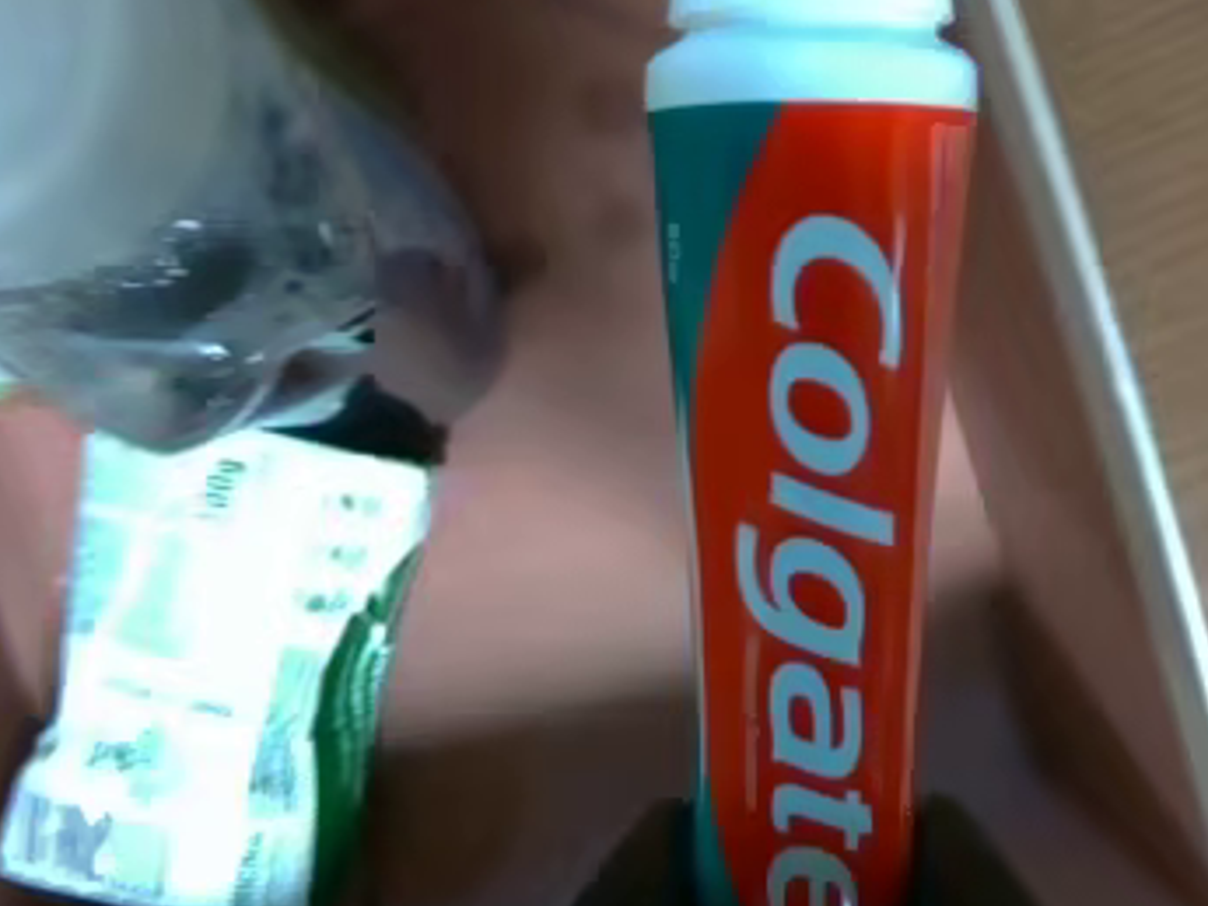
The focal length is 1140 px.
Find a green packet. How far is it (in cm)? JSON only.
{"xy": [187, 792], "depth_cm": 18.5}
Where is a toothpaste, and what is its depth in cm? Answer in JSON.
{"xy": [810, 85], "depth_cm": 6.3}
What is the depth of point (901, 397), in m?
0.067
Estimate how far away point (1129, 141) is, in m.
0.224
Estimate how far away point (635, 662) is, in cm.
22.3
